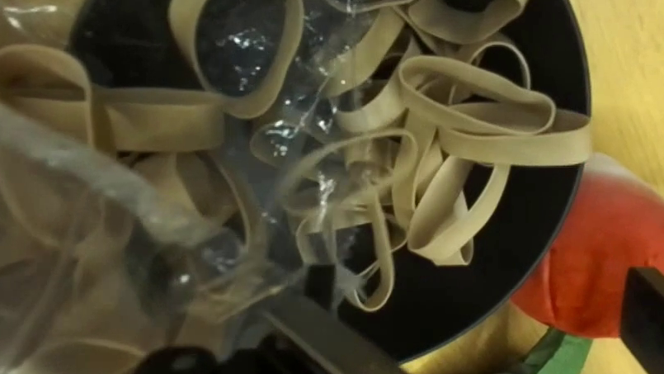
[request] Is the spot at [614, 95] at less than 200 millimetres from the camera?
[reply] nope
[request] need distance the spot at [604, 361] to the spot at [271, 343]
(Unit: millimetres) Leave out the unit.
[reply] 286
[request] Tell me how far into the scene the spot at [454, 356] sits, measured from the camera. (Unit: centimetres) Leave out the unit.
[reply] 31.7
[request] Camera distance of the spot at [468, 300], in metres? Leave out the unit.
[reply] 0.235
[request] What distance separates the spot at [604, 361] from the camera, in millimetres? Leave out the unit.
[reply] 337
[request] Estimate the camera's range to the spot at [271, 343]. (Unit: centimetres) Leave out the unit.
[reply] 11.6
